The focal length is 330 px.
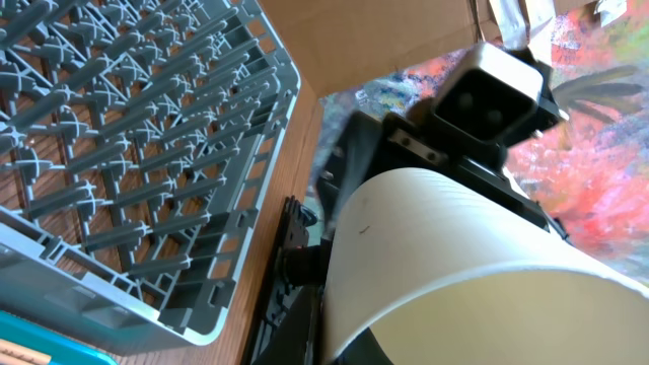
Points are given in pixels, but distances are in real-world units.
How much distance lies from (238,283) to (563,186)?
119.6 cm

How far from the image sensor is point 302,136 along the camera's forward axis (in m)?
0.776

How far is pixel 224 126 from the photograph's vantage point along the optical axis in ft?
1.700

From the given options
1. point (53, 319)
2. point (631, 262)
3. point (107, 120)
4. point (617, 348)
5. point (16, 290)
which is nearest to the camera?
point (617, 348)

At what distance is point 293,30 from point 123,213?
0.641 meters

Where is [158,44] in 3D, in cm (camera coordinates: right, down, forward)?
(-22.3, -18.7, 43.8)

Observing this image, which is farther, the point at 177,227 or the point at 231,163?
the point at 231,163

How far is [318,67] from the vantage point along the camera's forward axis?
87.9 centimetres

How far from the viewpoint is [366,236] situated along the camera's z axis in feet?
0.309

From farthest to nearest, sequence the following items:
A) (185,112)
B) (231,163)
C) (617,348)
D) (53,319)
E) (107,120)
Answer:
(231,163)
(185,112)
(107,120)
(53,319)
(617,348)

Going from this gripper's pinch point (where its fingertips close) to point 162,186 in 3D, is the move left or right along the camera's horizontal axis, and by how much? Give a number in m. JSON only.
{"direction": "left", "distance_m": 0.154}

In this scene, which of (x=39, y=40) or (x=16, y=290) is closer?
(x=16, y=290)

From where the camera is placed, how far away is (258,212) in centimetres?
40.2

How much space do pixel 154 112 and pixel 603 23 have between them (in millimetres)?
1052

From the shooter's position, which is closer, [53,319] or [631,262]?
[53,319]

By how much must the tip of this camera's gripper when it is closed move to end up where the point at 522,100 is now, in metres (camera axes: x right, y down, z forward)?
(0.101, -0.076, 0.070)

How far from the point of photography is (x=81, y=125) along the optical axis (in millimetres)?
305

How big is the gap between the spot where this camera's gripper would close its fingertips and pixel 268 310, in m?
0.428

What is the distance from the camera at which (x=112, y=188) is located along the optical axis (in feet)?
1.107

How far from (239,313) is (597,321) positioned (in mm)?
448

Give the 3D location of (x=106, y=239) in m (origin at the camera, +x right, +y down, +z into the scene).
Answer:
(-0.200, 0.051, 0.299)

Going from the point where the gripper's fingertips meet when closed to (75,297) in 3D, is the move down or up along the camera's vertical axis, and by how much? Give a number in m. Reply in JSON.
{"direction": "down", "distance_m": 0.048}

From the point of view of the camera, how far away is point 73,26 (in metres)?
0.333

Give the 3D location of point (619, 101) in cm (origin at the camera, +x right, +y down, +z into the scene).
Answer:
(85.2, -23.7, 94.6)

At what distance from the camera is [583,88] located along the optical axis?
93.1 cm

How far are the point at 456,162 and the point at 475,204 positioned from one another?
0.123 meters

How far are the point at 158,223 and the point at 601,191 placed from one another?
141.5cm
